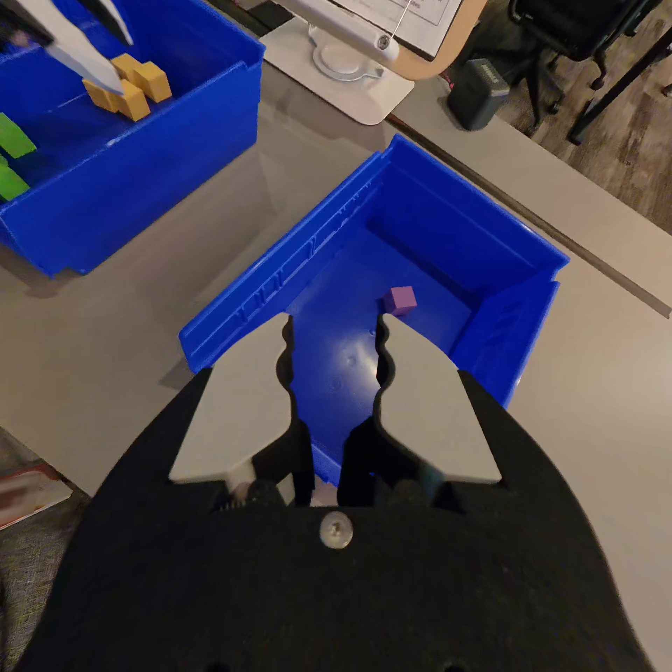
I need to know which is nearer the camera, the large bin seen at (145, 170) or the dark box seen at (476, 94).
large bin
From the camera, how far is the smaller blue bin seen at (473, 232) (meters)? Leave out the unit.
0.308
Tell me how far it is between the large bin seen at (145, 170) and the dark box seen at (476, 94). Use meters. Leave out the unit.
0.479
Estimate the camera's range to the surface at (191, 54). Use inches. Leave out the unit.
13.0
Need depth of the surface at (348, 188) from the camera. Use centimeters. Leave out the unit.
25.7
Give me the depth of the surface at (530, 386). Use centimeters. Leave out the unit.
34.0
